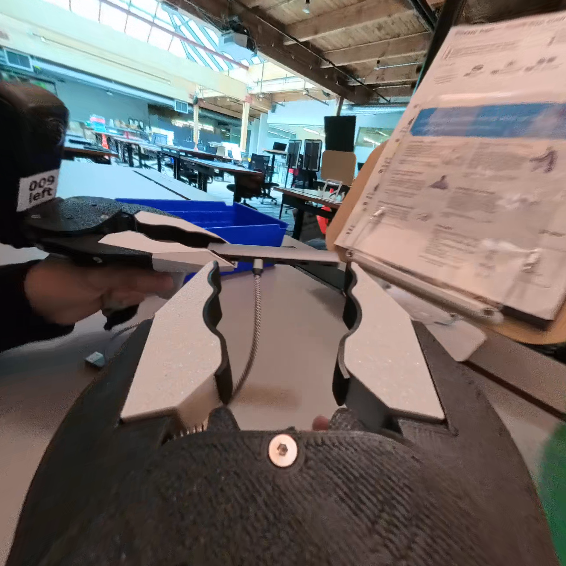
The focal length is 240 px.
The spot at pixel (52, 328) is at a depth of 22.8 cm.
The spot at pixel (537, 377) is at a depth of 35.8 cm.
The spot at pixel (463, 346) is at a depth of 39.2 cm.
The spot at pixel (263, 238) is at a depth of 49.7 cm.
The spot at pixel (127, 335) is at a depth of 29.5 cm.
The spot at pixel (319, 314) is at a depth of 41.2 cm.
